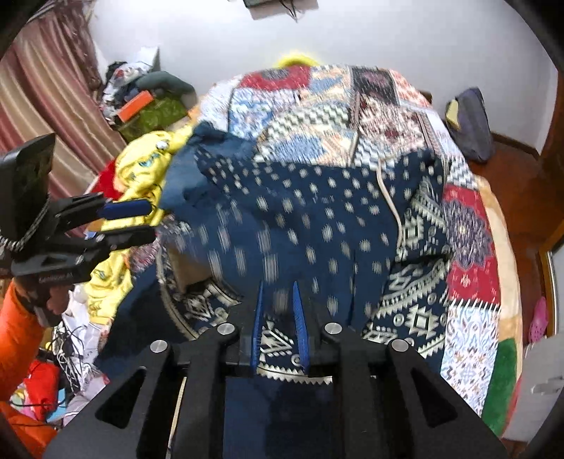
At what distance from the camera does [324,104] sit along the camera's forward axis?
0.454 meters

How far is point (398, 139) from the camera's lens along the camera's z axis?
400mm

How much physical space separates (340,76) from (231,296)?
65.9 centimetres

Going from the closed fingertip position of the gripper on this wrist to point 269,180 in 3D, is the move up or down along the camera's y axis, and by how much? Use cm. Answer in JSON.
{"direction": "up", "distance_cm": 11.5}

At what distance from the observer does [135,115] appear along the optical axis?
1162 millimetres

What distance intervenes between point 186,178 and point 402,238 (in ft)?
1.584

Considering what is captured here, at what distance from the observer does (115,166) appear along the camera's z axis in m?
0.552

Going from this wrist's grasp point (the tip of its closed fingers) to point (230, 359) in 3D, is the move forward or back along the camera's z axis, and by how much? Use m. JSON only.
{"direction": "back", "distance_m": 0.065}

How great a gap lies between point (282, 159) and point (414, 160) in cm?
23.1

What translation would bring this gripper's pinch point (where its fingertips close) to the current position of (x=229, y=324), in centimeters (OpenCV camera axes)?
(-1.9, -0.1, -5.2)

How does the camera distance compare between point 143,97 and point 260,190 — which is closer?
point 260,190

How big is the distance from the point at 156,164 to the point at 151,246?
245mm

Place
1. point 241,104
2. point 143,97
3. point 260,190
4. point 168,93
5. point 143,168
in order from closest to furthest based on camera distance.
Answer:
1. point 260,190
2. point 143,168
3. point 241,104
4. point 143,97
5. point 168,93

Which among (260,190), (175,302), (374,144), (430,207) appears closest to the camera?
(430,207)

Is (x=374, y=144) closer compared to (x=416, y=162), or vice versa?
(x=416, y=162)

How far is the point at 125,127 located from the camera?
1.249 metres

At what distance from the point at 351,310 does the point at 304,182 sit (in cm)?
18.0

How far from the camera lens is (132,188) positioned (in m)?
0.483

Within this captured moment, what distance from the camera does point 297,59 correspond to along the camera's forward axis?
103.8 centimetres

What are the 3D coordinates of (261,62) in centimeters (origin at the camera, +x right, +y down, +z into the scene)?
(-9.3, -113.2, 112.1)

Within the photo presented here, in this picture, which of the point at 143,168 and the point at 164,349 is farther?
the point at 143,168

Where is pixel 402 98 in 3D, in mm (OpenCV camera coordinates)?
(369, -389, 462)

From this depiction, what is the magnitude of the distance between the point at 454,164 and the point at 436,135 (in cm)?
13.0

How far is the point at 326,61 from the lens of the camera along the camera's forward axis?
1.016 metres

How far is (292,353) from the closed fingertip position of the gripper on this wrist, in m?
0.088

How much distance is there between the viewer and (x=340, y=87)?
0.459m

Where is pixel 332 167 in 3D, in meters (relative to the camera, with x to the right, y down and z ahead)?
(0.081, -0.093, 0.291)
